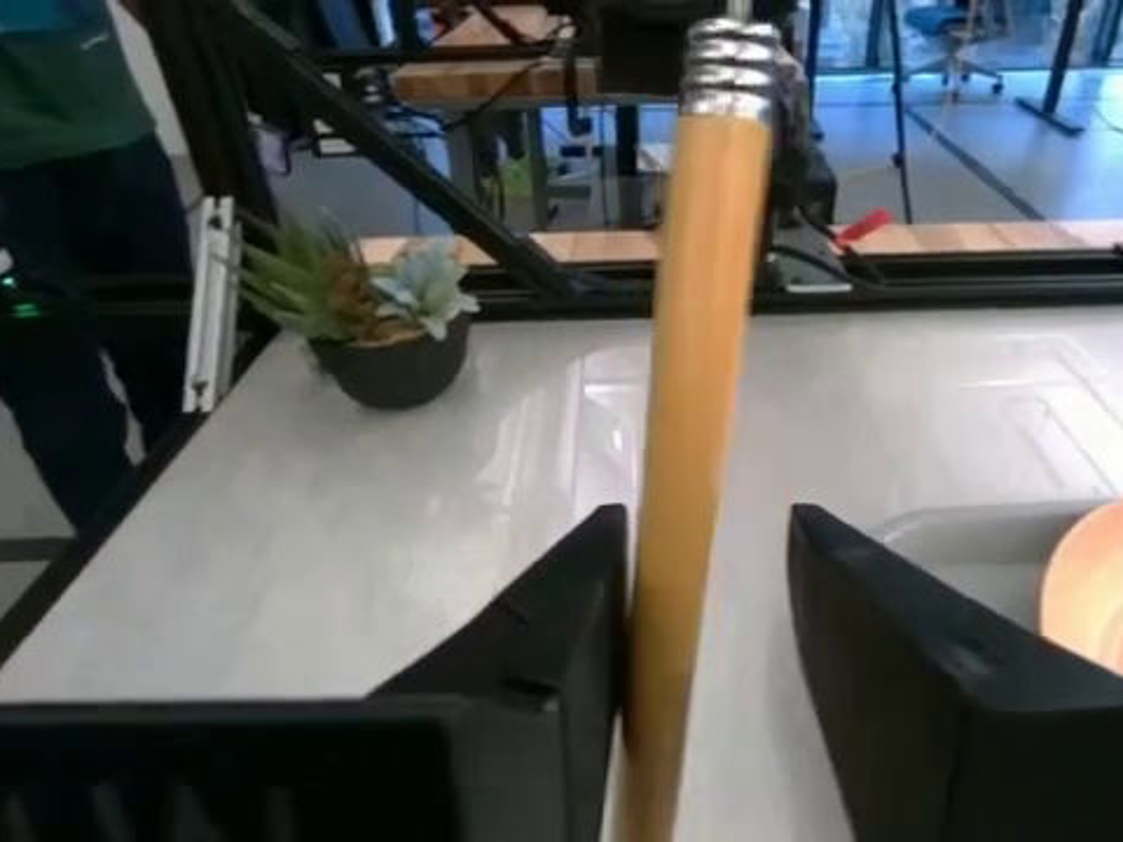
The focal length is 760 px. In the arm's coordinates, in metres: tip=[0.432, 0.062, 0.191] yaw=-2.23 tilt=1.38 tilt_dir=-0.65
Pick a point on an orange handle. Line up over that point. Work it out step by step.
Orange handle: at (696, 401)
Going straight down, the gripper lands at: (730, 545)
Gap right in the image ≈ -0.005 m
Gap up in the image ≈ -0.014 m, after correcting for the viewing angle (in raw pixels, the point is above the landing spot)
Image right, in the arm's axes = (cos(yaw), sin(yaw)) = (cos(-2.23), sin(-2.23)) = (-0.612, -0.790)
Image up, in the arm's axes = (-sin(yaw), cos(yaw)) = (0.790, -0.612)
Move = gap right · image right + gap up · image up = -0.005 · (-0.612, -0.790) + (-0.014) · (0.790, -0.612) = (-0.008, 0.013) m
New position = tip + move = (0.432, 0.062) + (-0.008, 0.013) = (0.424, 0.075) m
Length of the move = √((-0.008)² + 0.013²) = 0.015 m
Lined up before the move (within 0.02 m)? 0.015 < 0.02, so yes
